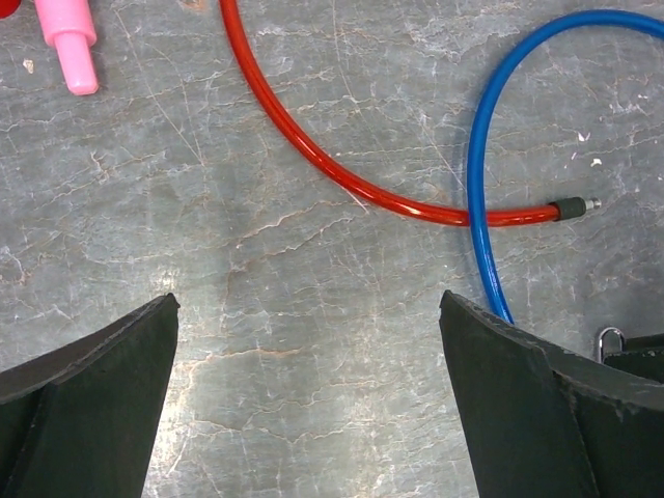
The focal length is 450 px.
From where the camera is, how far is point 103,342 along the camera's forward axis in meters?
0.099

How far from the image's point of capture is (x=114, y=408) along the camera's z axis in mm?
98

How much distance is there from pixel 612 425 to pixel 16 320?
0.345 m

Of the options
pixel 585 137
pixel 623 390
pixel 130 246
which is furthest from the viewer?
pixel 585 137

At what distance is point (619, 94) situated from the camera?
1.311 ft

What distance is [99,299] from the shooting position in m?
0.308

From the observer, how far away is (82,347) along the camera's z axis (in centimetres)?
9.7

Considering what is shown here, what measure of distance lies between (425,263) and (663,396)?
28.7 cm

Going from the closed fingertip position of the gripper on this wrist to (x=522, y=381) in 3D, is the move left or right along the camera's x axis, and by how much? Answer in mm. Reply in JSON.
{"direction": "right", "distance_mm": 46}

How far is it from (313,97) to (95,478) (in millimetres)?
304

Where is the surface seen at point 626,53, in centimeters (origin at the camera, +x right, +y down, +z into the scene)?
(25.9, -17.3, 40.3)

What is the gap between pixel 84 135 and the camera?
0.310m

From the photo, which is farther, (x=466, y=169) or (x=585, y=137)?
(x=585, y=137)

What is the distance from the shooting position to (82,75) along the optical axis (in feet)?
0.950

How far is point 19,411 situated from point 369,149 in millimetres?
313

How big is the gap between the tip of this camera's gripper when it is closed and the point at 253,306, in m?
0.188

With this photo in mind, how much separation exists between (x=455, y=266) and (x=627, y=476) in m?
0.304

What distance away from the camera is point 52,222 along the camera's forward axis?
0.995ft

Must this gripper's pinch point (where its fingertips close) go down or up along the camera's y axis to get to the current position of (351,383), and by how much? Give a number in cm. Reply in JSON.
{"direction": "down", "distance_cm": 8.3}

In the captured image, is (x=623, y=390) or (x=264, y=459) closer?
(x=623, y=390)

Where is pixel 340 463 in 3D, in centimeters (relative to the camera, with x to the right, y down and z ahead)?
(0.6, 16.2, 33.7)

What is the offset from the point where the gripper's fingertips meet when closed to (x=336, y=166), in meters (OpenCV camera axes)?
(0.010, -0.080, 0.187)

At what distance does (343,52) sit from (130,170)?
18.5 cm

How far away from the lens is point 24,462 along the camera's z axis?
0.221 feet

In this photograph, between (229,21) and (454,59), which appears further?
(454,59)

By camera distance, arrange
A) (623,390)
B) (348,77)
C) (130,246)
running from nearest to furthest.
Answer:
(623,390)
(130,246)
(348,77)

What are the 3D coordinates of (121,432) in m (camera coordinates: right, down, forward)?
(-0.049, 0.043, 0.102)
